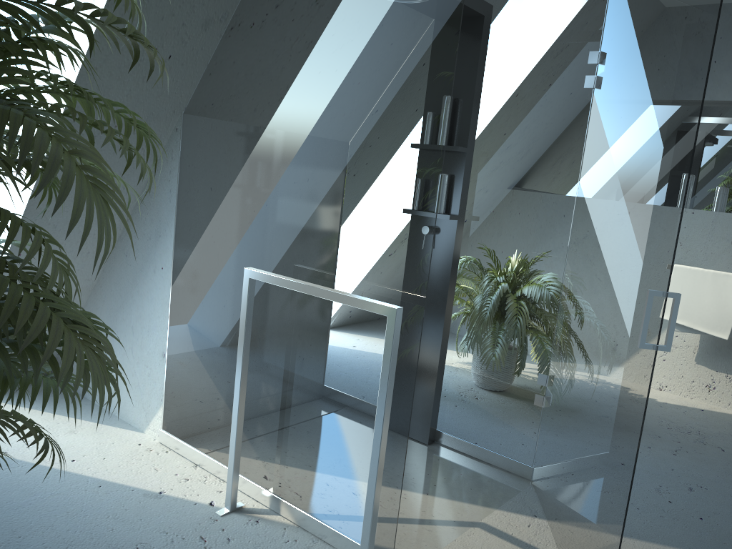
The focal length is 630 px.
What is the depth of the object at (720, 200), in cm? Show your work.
Edges: (723, 186), (718, 212)
True size ≈ 16.8 cm
Size in the image = √((723 - 718)² + (212 - 186)²) = 26 px
Distance = focal length · true size / size in the image = 630 · 16.8 / 26 = 407.1 cm
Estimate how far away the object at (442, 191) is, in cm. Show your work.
Edges: (444, 173), (440, 213)
True size ≈ 17.9 cm
Size in the image = √((444 - 440)² + (213 - 173)²) = 40 px
Distance = focal length · true size / size in the image = 630 · 17.9 / 40 = 281.9 cm
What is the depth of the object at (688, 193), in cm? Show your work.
Edges: (691, 175), (687, 208)
True size ≈ 21.4 cm
Size in the image = √((691 - 687)² + (208 - 175)²) = 33 px
Distance = focal length · true size / size in the image = 630 · 21.4 / 33 = 408.5 cm
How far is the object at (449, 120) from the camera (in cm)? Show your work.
Edges: (450, 95), (446, 145)
True size ≈ 21.6 cm
Size in the image = √((450 - 446)² + (145 - 95)²) = 50 px
Distance = focal length · true size / size in the image = 630 · 21.6 / 50 = 272.2 cm
